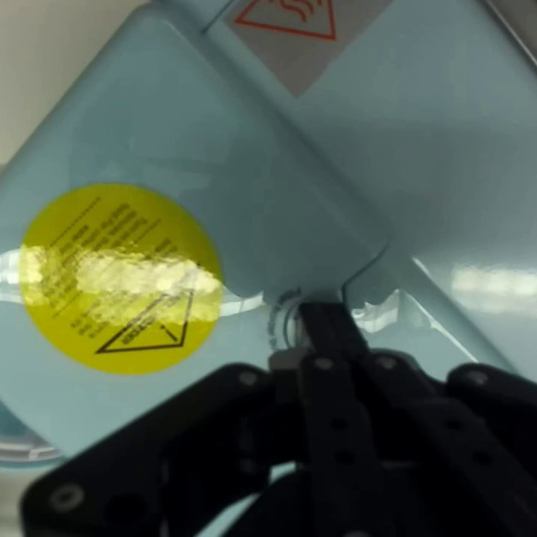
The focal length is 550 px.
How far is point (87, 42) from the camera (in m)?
0.339
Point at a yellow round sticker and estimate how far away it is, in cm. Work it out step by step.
Position in the image: (121, 277)
Opposite edges: (19, 279), (221, 279)
Span in pixels = 221 - 19 = 202 px
Actual span ≈ 6.5 cm
Depth = focal length · actual span / span in pixels = 550 · 6.5 / 202 = 17.7 cm
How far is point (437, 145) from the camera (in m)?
0.158
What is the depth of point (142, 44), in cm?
14.7
